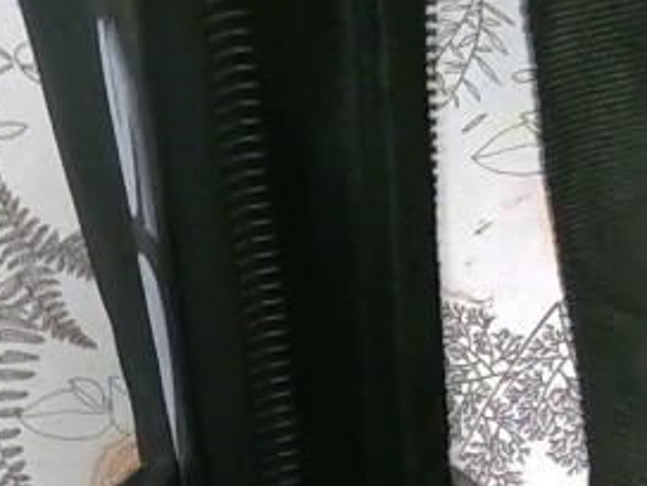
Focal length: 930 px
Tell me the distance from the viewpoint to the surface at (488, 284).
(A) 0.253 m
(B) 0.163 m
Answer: (A)
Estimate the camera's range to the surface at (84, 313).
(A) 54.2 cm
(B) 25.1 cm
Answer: (B)
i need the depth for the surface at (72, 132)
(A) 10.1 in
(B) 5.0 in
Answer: (A)
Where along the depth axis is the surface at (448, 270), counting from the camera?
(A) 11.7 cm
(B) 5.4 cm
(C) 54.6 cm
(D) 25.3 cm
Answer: (D)
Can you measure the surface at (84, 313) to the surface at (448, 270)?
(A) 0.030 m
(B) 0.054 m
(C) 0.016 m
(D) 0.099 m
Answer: (D)
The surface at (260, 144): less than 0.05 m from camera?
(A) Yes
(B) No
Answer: (B)
